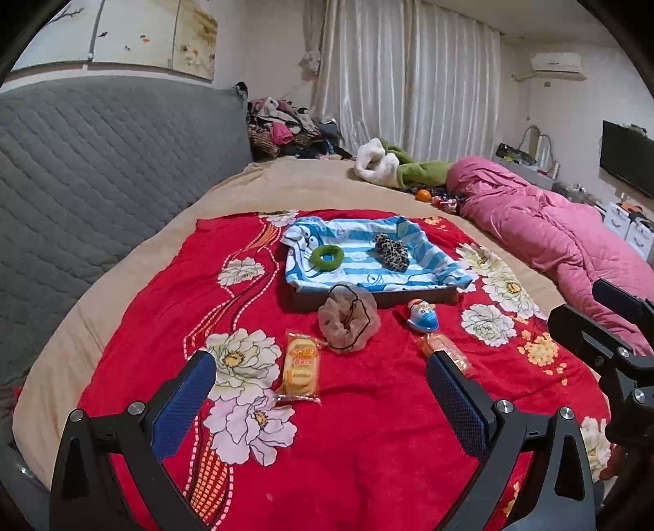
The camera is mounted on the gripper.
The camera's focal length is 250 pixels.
(1) How far does the camera sit from the snack pack at pixel (301,368)?
Solution: 0.285 m
(2) ok so the spot at (385,278) and the spot at (276,386), which one is further away from the camera in this shot
Solution: The spot at (385,278)
(3) Could you work out the distance between the spot at (347,421) and the snack pack at pixel (301,368)?
Solution: 0.083 m
(4) Give me the depth of the spot at (347,421).
Solution: 0.248 m
(5) Of the spot at (482,351) and the spot at (341,266), which is a longer way from the camera?
Solution: The spot at (341,266)
(6) Camera-to-spot at (274,351) range?
Solution: 0.327 m
(7) The spot at (432,109) from the spot at (482,351), distance?
Solution: 2.897 m
